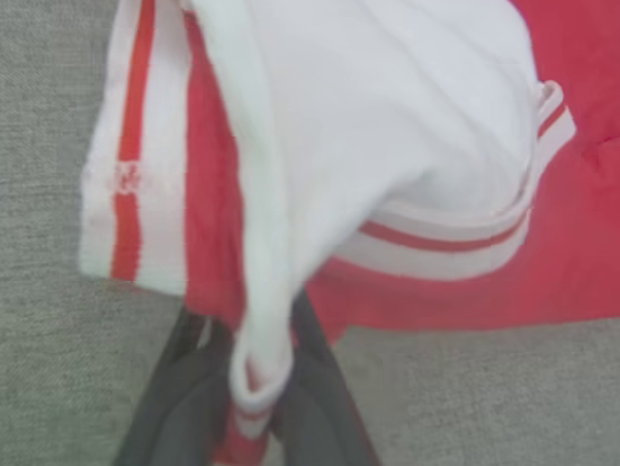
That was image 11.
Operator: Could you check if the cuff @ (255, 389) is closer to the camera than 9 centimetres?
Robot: Yes.
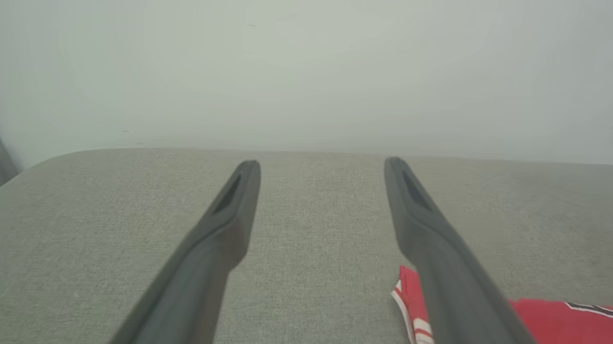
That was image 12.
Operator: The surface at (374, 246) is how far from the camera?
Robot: The camera is separated from the surface at (374, 246) by 33 centimetres.
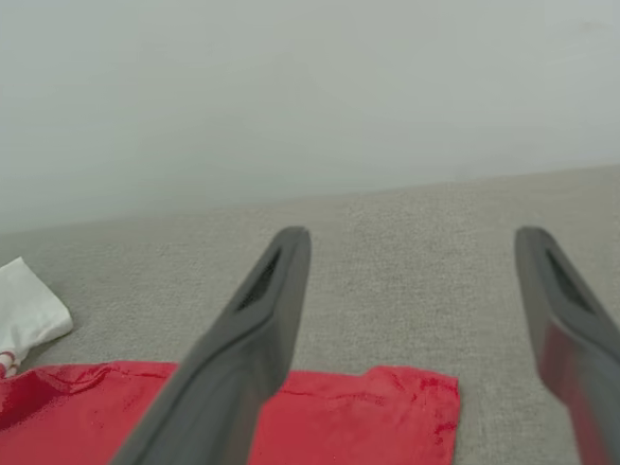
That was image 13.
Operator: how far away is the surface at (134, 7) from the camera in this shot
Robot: The distance from the camera to the surface at (134, 7) is 57 centimetres.
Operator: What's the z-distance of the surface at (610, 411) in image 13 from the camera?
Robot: The surface at (610, 411) in image 13 lies at roughly 6 centimetres from the camera.
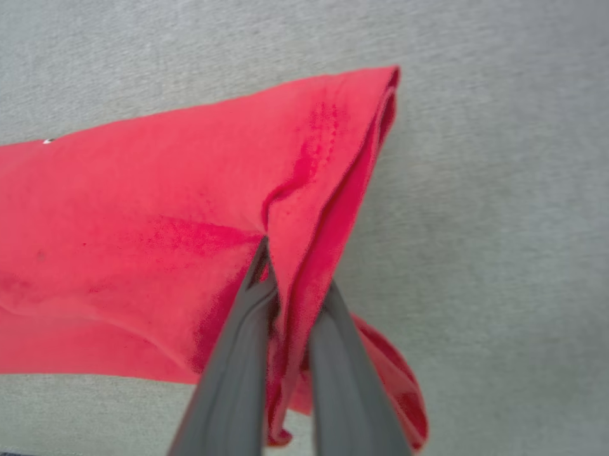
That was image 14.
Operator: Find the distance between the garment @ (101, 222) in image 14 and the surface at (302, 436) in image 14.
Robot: A straight line from the garment @ (101, 222) in image 14 to the surface at (302, 436) in image 14 would be 15 centimetres long.
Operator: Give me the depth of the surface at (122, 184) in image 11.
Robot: In camera coordinates, the surface at (122, 184) in image 11 has a depth of 8 centimetres.
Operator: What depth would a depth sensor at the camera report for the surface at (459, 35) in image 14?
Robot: The surface at (459, 35) in image 14 sits 15 centimetres from the camera.
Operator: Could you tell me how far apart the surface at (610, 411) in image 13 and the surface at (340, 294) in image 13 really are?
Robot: The distance from the surface at (610, 411) in image 13 to the surface at (340, 294) in image 13 is 27 centimetres.
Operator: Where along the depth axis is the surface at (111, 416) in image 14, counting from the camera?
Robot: Looking through the camera, the surface at (111, 416) in image 14 is about 17 centimetres away.
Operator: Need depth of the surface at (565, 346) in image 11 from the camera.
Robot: Measured from the camera, the surface at (565, 346) in image 11 is 18 centimetres away.
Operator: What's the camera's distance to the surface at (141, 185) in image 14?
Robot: The surface at (141, 185) in image 14 is at a depth of 14 centimetres.
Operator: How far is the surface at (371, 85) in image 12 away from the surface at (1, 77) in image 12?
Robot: Taking depth into account, the surface at (371, 85) in image 12 and the surface at (1, 77) in image 12 are 74 centimetres apart.
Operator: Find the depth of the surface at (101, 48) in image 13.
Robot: The distance from the camera to the surface at (101, 48) in image 13 is 61 centimetres.
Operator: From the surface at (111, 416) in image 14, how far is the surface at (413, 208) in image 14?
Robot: Taking depth into account, the surface at (111, 416) in image 14 and the surface at (413, 208) in image 14 are 20 centimetres apart.
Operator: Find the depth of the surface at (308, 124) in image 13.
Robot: The surface at (308, 124) in image 13 appears at a camera distance of 60 centimetres.
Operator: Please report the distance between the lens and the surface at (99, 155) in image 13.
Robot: Along the camera's viewing axis, the surface at (99, 155) in image 13 is 70 centimetres out.
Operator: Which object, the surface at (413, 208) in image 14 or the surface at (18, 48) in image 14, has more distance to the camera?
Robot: Of the two, the surface at (413, 208) in image 14 and the surface at (18, 48) in image 14, the farther is the surface at (18, 48) in image 14.
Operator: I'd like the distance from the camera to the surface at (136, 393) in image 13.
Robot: Seen from the camera, the surface at (136, 393) in image 13 lies at a depth of 30 centimetres.
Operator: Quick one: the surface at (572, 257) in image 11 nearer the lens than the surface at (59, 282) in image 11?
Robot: No.
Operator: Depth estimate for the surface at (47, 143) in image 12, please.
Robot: The distance from the camera to the surface at (47, 143) in image 12 is 73 centimetres.
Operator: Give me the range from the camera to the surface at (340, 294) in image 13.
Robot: The surface at (340, 294) in image 13 lies at roughly 33 centimetres from the camera.
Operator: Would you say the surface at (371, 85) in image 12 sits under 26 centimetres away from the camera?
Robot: No.
